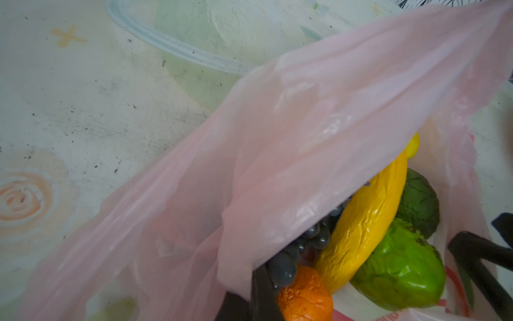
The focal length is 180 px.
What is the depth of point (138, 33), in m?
0.185
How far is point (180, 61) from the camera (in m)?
0.191
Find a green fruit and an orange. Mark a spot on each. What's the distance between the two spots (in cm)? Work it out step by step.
Green fruit: at (399, 278), depth ≈ 12.4 cm
Orange: at (305, 301), depth ≈ 11.3 cm
Difference in the image plane ≈ 6.9 cm
Depth difference = 12.4 - 11.3 = 1.1 cm
Straight-line distance = sqrt(difference in the image plane^2 + depth difference^2) = sqrt(6.9^2 + 1.1^2) = 7.0 cm
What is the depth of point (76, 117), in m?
0.150
